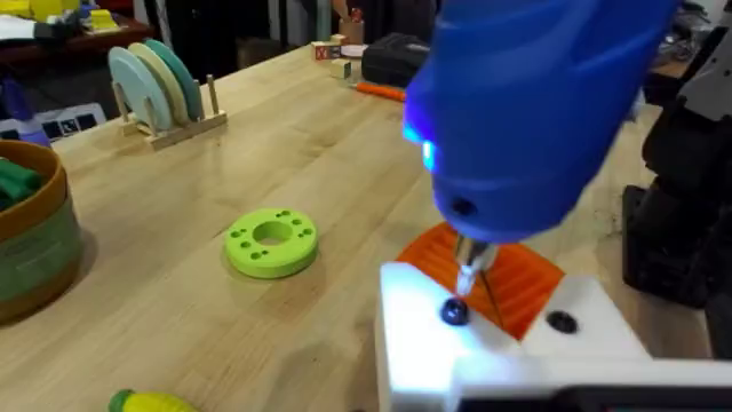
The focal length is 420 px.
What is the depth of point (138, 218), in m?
0.45
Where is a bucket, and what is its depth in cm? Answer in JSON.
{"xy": [33, 247], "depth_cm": 31.4}
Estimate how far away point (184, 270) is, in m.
0.39
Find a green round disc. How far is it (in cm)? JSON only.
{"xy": [272, 242], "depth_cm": 42.3}
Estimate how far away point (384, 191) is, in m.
0.52
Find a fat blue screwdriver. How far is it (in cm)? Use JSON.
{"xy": [538, 103], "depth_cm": 9.7}
